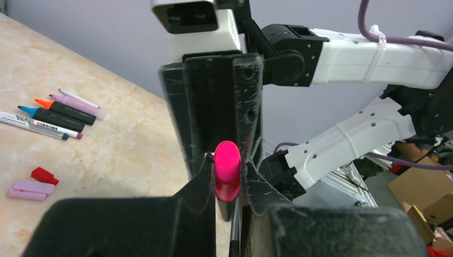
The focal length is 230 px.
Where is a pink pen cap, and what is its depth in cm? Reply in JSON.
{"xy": [226, 168], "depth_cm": 12.6}
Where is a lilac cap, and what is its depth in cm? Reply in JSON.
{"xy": [29, 189], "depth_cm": 29.6}
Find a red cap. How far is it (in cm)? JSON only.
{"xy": [41, 174], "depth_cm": 32.3}
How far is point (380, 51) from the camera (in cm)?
27.4
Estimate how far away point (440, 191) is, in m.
2.852
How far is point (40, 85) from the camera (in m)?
0.454
